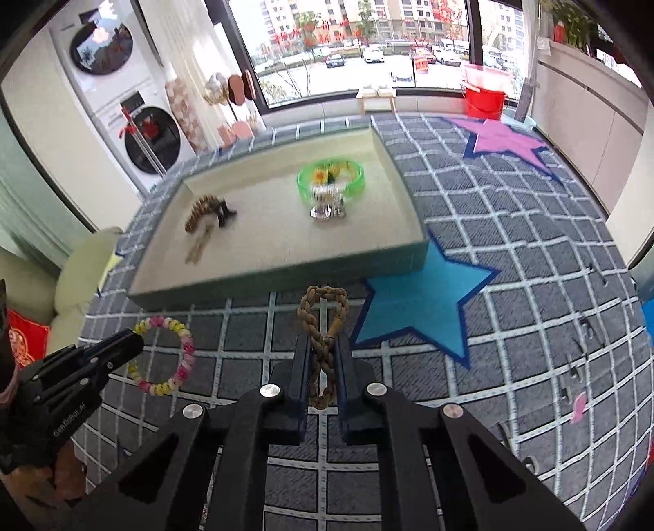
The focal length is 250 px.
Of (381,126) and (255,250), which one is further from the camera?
(381,126)

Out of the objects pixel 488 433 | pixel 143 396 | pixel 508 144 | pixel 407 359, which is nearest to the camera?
pixel 488 433

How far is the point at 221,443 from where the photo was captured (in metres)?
0.06

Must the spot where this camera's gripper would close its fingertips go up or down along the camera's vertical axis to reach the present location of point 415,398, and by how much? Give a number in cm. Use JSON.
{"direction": "down", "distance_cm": 4.0}

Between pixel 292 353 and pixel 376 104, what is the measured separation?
1863 millimetres

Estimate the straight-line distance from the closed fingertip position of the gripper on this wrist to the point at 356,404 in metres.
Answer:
0.06

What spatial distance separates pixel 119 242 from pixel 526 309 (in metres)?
0.57

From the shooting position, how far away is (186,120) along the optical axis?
1.38 metres

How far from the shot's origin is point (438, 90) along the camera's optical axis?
131.5 centimetres

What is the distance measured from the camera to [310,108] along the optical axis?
5.381ft

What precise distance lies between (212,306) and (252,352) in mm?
65

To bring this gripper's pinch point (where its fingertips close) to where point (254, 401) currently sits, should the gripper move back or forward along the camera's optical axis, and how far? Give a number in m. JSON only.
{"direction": "back", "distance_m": 0.061}

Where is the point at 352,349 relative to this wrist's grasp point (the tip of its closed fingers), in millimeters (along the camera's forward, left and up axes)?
(39, -21, -13)

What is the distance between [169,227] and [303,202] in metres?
0.19

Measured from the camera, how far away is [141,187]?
3.793ft

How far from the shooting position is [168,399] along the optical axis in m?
0.17

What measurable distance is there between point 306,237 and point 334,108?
189.4 centimetres

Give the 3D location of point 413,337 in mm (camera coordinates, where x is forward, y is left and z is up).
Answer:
(162, -64, -41)

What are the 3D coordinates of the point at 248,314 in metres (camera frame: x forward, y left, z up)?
(0.203, 0.060, -0.030)

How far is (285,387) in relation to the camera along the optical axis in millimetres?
80

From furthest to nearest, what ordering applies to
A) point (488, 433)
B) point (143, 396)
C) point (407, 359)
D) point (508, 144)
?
1. point (508, 144)
2. point (143, 396)
3. point (407, 359)
4. point (488, 433)

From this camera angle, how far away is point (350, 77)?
1.45m

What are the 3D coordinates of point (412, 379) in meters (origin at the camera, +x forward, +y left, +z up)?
(0.147, -0.060, -0.066)

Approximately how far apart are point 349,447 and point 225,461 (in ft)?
0.38

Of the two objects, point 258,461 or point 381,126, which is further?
point 381,126

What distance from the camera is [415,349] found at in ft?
0.52

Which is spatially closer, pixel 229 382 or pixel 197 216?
pixel 229 382
